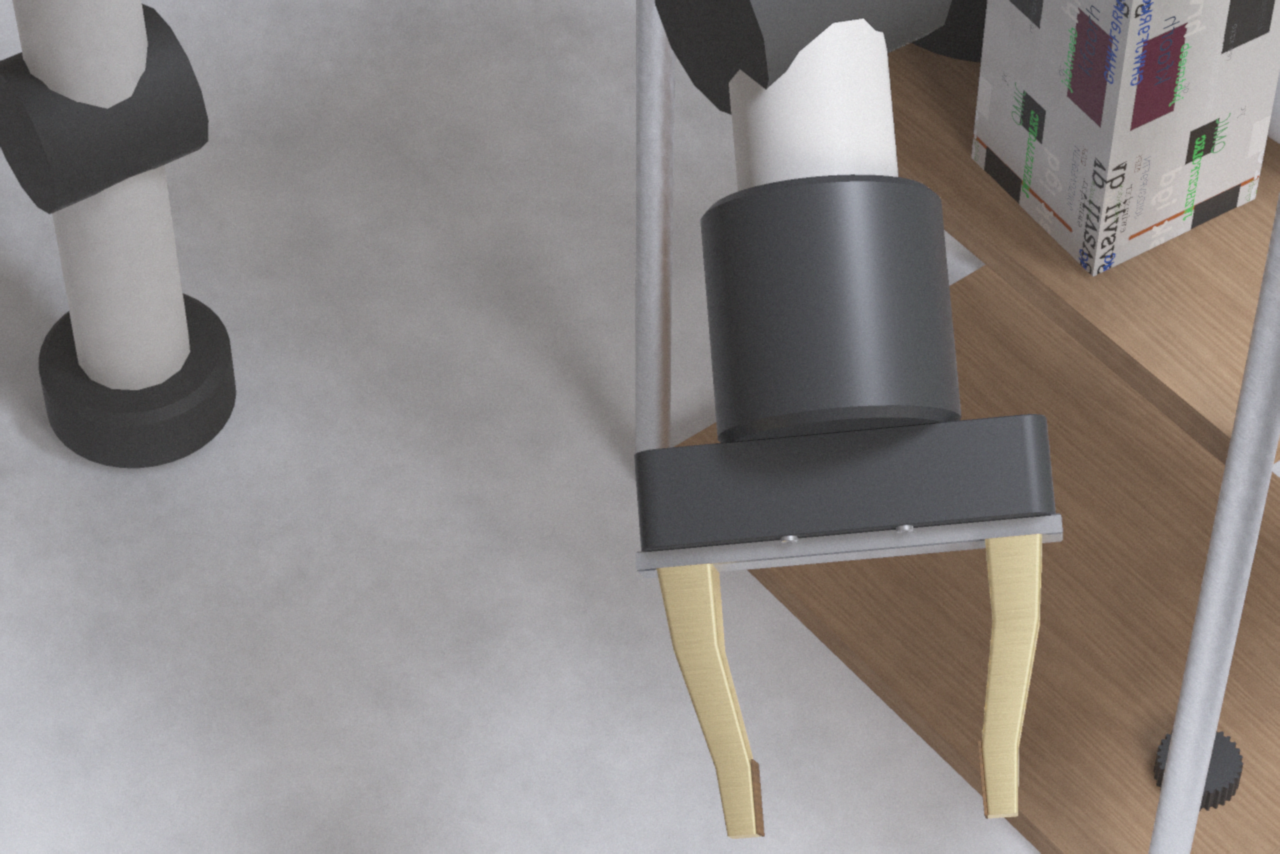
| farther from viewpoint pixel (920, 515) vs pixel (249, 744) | Pixel (249, 744). |
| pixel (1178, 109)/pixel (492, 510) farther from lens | Pixel (492, 510). |
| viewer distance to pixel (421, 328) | 1.51 m. |
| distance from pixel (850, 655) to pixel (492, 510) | 0.17 m. |
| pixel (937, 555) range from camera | 1.41 m. |
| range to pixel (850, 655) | 1.38 m. |
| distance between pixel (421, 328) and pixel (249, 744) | 0.24 m. |
